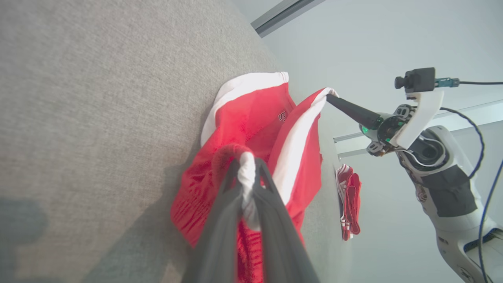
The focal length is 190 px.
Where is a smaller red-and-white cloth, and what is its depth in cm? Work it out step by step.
Location: (349, 200)
Edge pixels: (347, 165), (354, 234)
Apparent size = sqrt((354 - 347)^2 + (234 - 165)^2) = 69 px
Actual size ≈ 17.1 cm
Depth = focal length * actual size / apparent size = 190 * 17.1 / 69 = 47.1 cm
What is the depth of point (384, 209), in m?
1.116
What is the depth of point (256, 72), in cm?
25.6
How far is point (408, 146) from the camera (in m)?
0.247
